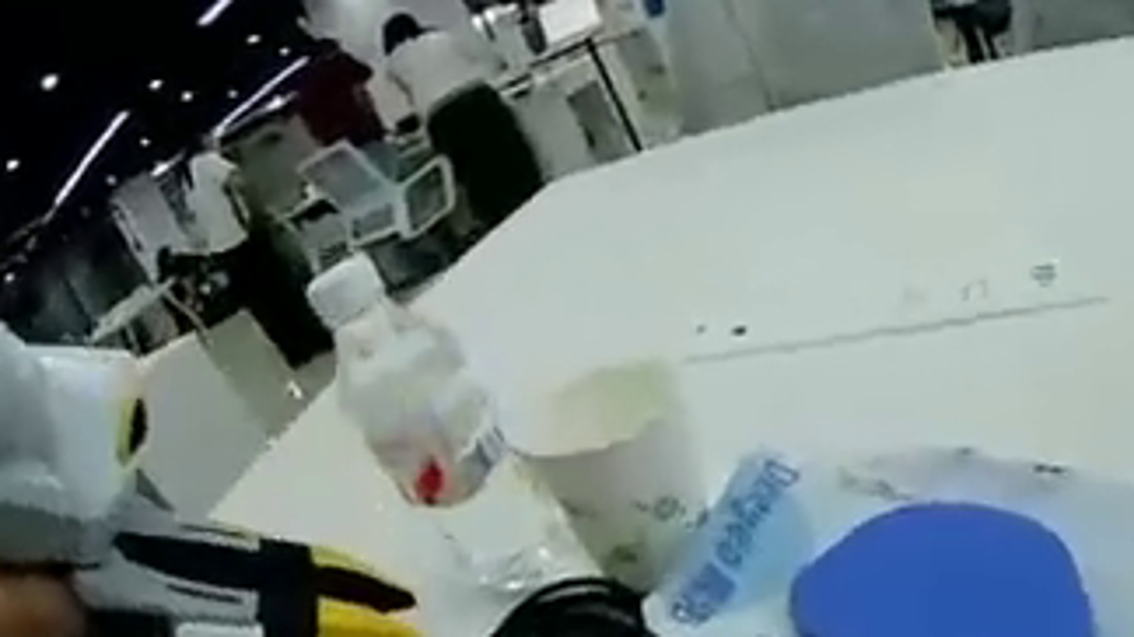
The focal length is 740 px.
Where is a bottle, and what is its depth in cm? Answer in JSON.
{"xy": [411, 390], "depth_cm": 32.1}
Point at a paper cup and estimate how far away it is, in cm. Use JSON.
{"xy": [603, 442], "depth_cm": 31.0}
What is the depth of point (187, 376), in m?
1.823
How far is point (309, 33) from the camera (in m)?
5.016
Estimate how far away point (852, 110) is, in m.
0.865
